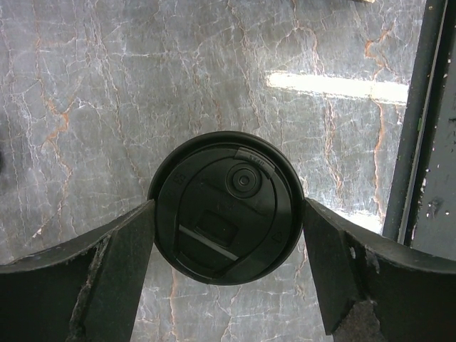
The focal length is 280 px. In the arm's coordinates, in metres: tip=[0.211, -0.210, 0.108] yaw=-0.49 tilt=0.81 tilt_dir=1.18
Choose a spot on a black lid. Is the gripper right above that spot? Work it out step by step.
Black lid: pixel (226, 192)
Spot straight below the gripper: (229, 206)
Gap right in the picture ≈ 0.000 m
Gap up in the picture ≈ 0.008 m
Picture right, in the arm's axes = (cos(yaw), sin(yaw)) = (cos(-0.49), sin(-0.49)) = (0.882, -0.471)
Picture up, in the arm's axes = (-sin(yaw), cos(yaw)) = (0.471, 0.882)
Move = gap right × picture right + gap up × picture up = 0.000 × (0.882, -0.471) + 0.008 × (0.471, 0.882) = (0.004, 0.007) m
Goal = tip + move = (0.211, -0.210) + (0.004, 0.007) = (0.215, -0.203) m
Length of the move = √(0.004² + 0.007²) = 0.008 m
Lined up (within 0.02 m)? 0.008 < 0.02, so yes
